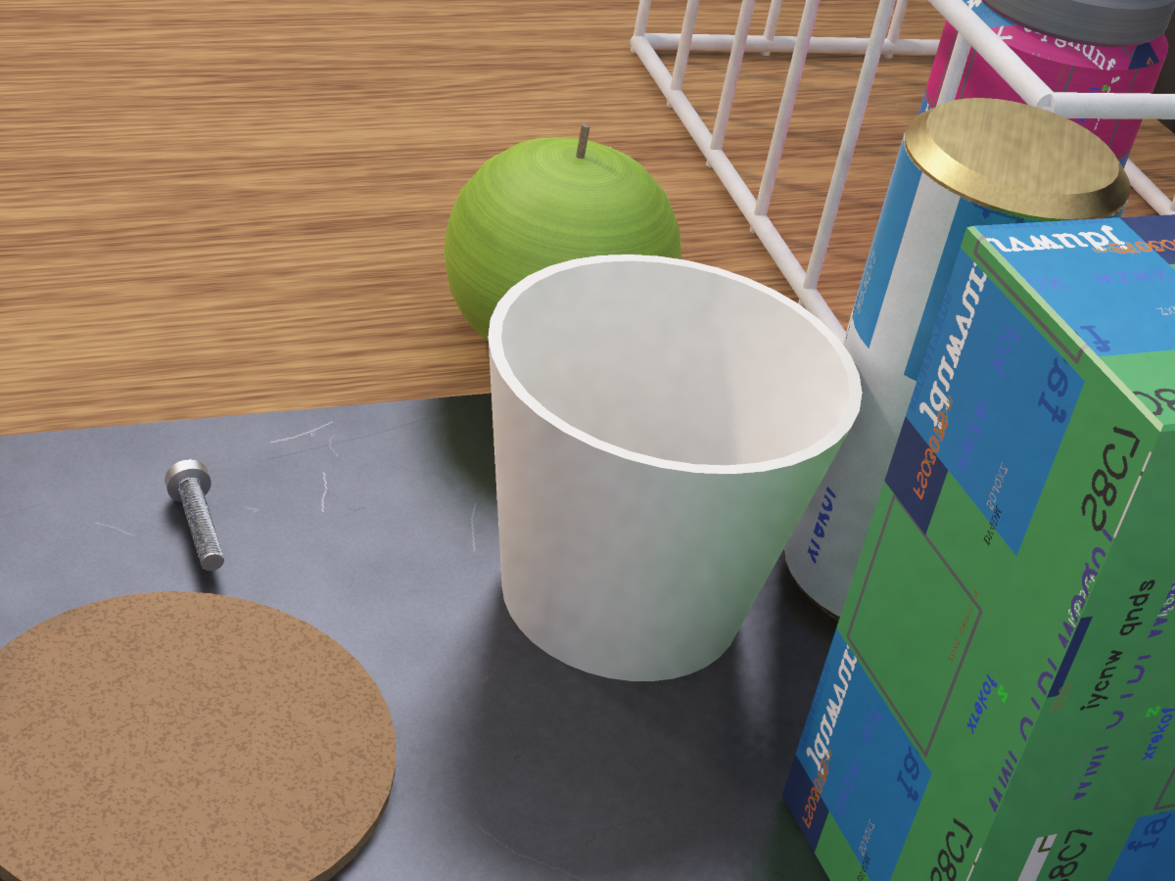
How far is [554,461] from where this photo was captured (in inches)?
16.44

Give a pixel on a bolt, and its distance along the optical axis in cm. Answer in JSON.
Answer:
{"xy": [192, 493], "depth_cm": 47.8}

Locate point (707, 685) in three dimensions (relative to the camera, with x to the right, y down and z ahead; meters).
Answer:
(0.030, 0.061, 0.464)

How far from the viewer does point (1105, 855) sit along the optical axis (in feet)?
1.242

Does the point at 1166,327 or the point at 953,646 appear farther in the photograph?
the point at 953,646

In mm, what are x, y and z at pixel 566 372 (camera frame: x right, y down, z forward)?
(-5, -17, 478)

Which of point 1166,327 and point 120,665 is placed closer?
point 1166,327

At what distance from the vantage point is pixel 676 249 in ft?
1.784

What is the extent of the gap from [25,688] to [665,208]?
228 mm

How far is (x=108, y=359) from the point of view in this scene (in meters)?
0.532

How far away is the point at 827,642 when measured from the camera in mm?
484

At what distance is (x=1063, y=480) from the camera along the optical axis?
0.325m

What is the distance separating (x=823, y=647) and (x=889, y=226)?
0.114m

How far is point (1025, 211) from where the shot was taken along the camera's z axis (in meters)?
0.410

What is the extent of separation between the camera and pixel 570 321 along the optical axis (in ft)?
1.548

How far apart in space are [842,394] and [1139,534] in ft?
0.446

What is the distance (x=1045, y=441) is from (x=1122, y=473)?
0.070ft

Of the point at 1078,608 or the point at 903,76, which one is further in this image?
the point at 903,76
